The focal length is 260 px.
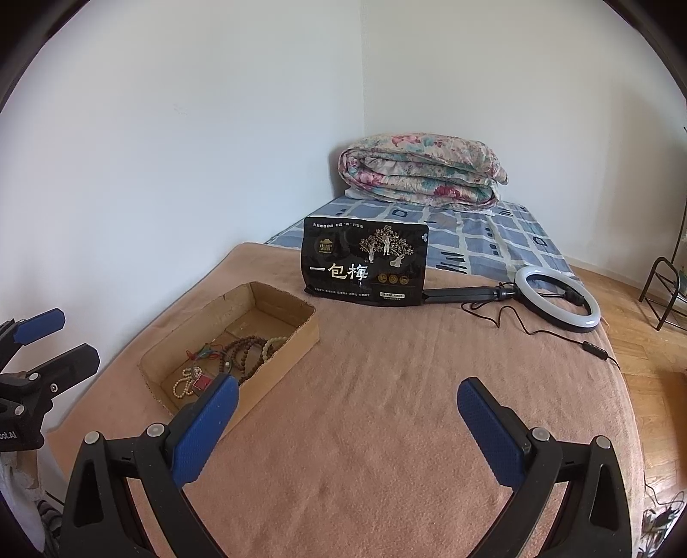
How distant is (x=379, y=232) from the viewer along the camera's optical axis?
462 mm

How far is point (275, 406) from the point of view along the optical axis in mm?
325

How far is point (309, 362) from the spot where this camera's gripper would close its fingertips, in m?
0.272

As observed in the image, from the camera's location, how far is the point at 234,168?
62.0 centimetres

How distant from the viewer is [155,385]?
1.023 ft

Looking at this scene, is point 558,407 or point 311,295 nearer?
point 558,407

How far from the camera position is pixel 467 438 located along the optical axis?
270mm

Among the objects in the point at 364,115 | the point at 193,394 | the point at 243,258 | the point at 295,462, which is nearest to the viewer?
the point at 295,462

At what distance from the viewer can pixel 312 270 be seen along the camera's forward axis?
504 millimetres

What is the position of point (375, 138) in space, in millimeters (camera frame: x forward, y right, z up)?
(1003, 127, 697)

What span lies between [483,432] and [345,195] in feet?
4.029

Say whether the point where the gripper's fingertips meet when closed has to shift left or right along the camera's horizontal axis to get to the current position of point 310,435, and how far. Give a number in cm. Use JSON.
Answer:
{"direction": "left", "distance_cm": 4.5}

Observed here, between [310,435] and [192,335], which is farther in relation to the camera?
[192,335]

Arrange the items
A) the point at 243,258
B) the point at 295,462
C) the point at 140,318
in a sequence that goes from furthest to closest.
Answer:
the point at 243,258
the point at 140,318
the point at 295,462

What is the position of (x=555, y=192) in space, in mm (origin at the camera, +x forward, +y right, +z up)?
(1131, 1275, 642)

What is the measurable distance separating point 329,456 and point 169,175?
0.613 m

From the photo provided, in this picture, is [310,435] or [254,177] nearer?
[310,435]

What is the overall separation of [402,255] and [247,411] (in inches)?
14.32

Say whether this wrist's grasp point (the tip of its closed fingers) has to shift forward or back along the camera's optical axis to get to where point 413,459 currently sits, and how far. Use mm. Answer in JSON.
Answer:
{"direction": "forward", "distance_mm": 128}

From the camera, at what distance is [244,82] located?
523mm

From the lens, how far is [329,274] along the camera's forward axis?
1.638 ft

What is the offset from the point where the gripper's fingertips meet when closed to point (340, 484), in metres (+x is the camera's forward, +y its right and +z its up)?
(0.108, -0.007, -0.168)

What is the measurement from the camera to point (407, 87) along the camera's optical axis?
1.144m

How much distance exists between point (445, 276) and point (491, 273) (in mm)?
157

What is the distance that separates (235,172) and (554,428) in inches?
34.85

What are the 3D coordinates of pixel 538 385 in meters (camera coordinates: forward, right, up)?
(0.315, 0.300, -0.136)

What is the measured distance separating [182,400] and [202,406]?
0.320 meters
